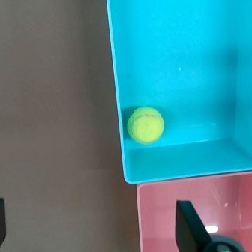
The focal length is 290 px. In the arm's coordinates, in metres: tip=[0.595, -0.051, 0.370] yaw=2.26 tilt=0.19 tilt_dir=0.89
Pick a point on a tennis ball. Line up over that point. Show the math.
Tennis ball: pixel (146, 124)
Where the gripper would land: (95, 73)
Error right in the picture ≈ 0.084 m
Error up in the picture ≈ -0.079 m
Picture right, in the arm's axes = (cos(yaw), sin(yaw)) = (cos(2.26), sin(2.26)) = (-0.636, 0.772)
Picture up, in the arm's axes = (-sin(yaw), cos(yaw)) = (-0.772, -0.636)
Move = error right × picture right + error up × picture up = 0.084 × (-0.636, 0.772) + (-0.079) × (-0.772, -0.636) = (0.008, 0.115) m
New position = tip + move = (0.595, -0.051) + (0.008, 0.115) = (0.603, 0.064) m
Distance to move = √(0.008² + 0.115²) = 0.115 m
Already lined up (within 0.02 m)? 0.115 ≥ 0.02, so no
